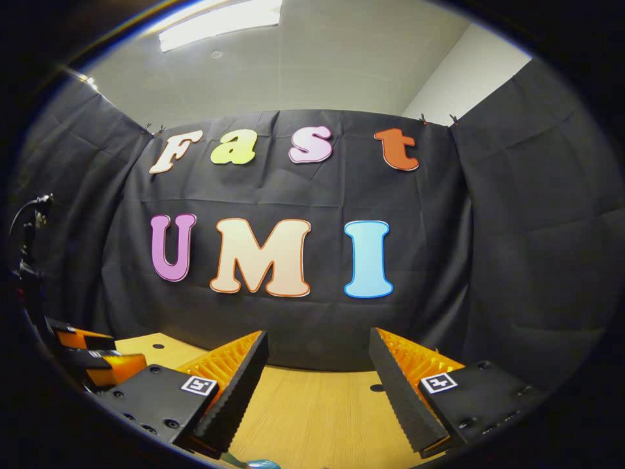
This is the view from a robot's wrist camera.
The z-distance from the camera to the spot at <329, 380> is 22.4 in.
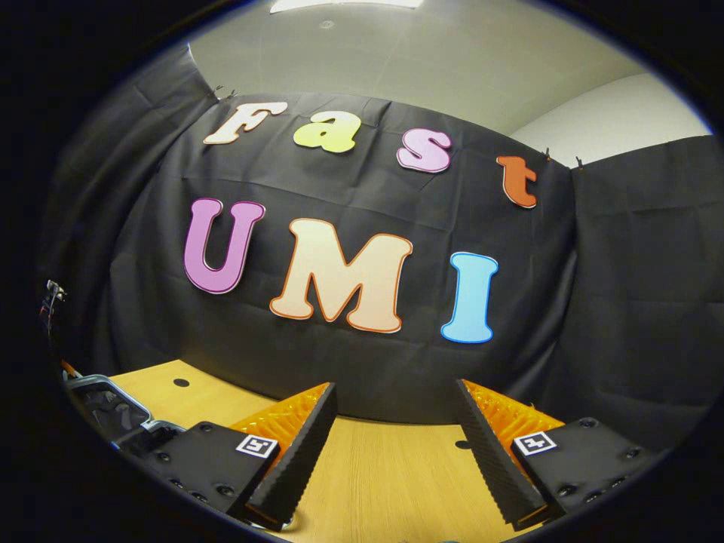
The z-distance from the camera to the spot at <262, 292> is 24.7 in.
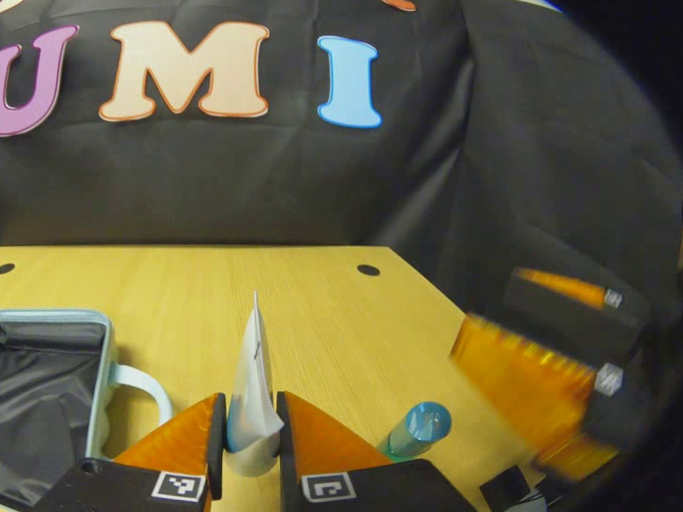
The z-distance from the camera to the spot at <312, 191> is 27.2 in.
